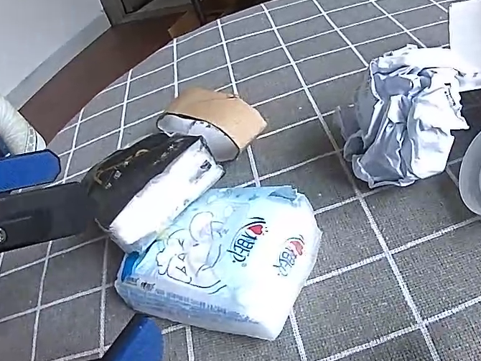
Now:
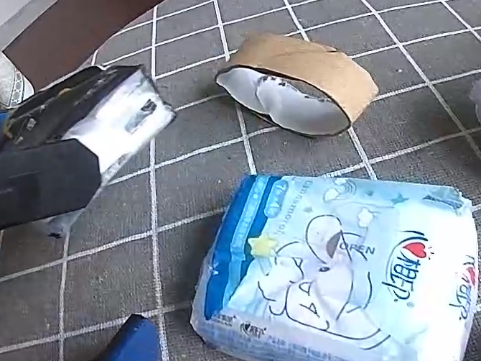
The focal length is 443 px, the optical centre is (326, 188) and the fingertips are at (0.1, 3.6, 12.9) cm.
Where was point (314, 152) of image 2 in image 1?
[223, 175]
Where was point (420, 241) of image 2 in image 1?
[260, 224]
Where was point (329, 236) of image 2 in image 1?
[203, 225]
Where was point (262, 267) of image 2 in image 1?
[159, 246]
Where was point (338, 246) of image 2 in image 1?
[207, 230]
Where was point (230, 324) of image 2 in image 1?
[135, 284]
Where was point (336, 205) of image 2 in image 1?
[213, 205]
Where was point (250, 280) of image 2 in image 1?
[151, 254]
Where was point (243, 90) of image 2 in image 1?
[177, 132]
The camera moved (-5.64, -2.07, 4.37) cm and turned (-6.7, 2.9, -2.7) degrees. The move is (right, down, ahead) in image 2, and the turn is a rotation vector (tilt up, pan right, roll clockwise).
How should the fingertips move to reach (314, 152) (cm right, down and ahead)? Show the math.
Match in image 1: (223, 175)
Lens distortion: small
Without the rotation = (223, 175) rotated by (6.7, -2.9, 2.7) degrees = (200, 117)
Disparity in x = 200 - 314 = -114 px
Pixels from centre = 200 - 326 = -126 px
Depth = (focal length * move right - pixels from centre * move ahead) / disparity = (443 * (-5.64) - (-126) * 4.37) / (-114) = (-2498.52 - (-550.62)) / (-114) = -1947.9 / (-114) = 17.1 cm
Right of the camera = (x - centre x) * depth / focal length = (314 - 326) * 17.1 / 443 = -0.5 cm
Down from the camera = (y - centre y) * depth / focal length = (152 - 188) * 17.1 / 443 = -1.4 cm
From the fingertips = (right, down, depth) - fingertips = (-0.5, -1.4, 17.1) - (0.1, 3.6, 12.9) = (-0.6, -5.0, 4.2) cm
Between the fingers? no
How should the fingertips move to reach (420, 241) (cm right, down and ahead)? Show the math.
Match in image 1: (260, 224)
Lens distortion: small
Without the rotation = (260, 224) rotated by (6.7, -2.9, 2.7) degrees = (237, 169)
Disparity in x = 237 - 420 = -183 px
Pixels from centre = 237 - 326 = -89 px
Depth = (focal length * move right - pixels from centre * move ahead) / disparity = (443 * (-5.64) - (-89) * 4.37) / (-183) = (-2498.52 - (-388.93)) / (-183) = -2109.59 / (-183) = 11.5 cm
Right of the camera = (x - centre x) * depth / focal length = (420 - 326) * 11.5 / 443 = 2.4 cm
Down from the camera = (y - centre y) * depth / focal length = (241 - 188) * 11.5 / 443 = 1.4 cm
From the fingertips = (right, down, depth) - fingertips = (2.4, 1.4, 11.5) - (0.1, 3.6, 12.9) = (2.3, -2.2, -1.4) cm
Between the fingers? no
